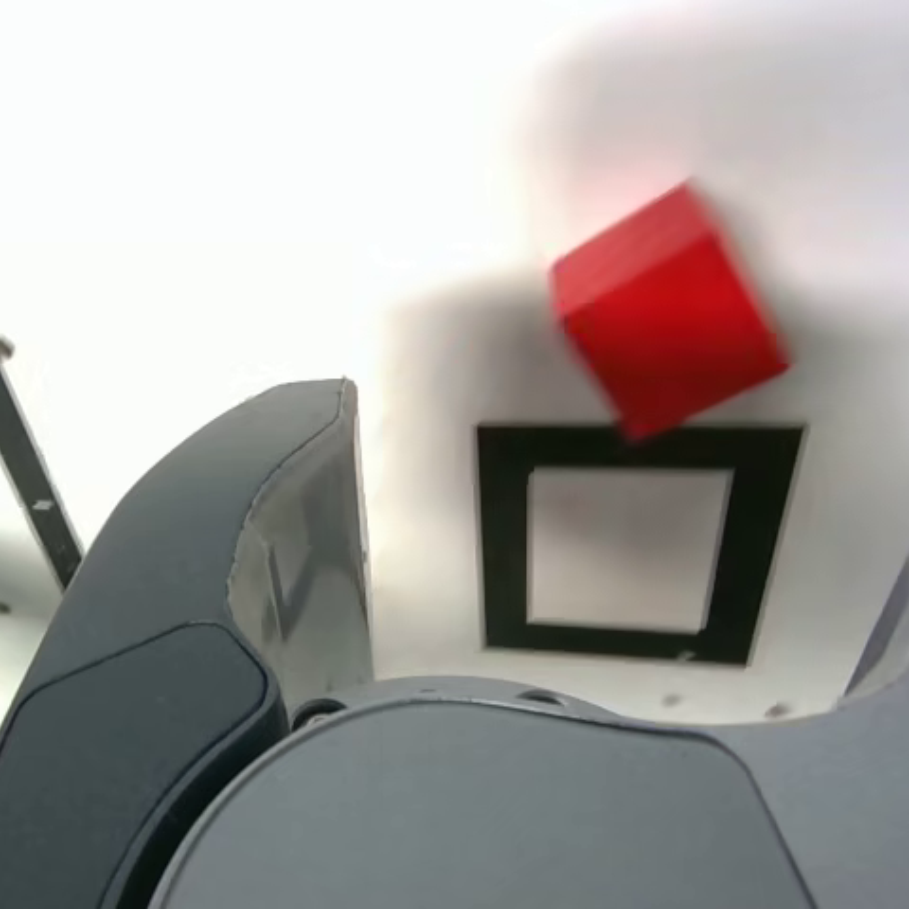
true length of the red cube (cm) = 5.4
